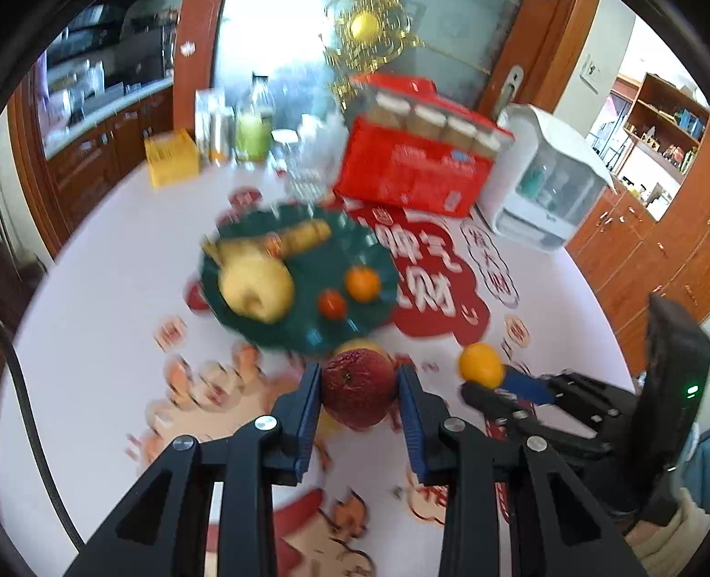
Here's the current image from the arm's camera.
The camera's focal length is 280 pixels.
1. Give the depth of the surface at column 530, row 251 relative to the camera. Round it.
Depth: 0.56 m.
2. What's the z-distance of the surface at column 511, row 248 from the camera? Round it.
Maybe 0.54 m.
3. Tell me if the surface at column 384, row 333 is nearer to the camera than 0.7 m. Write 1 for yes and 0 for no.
1
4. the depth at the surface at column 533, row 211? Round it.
0.47 m, roughly.
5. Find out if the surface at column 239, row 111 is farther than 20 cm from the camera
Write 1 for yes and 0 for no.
1
